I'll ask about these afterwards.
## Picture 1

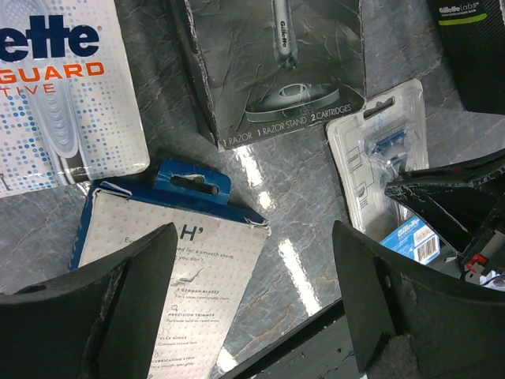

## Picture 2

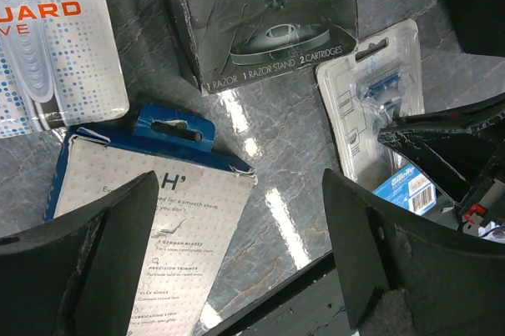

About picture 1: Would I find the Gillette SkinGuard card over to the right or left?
left
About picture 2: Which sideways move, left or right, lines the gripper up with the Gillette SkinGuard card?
left
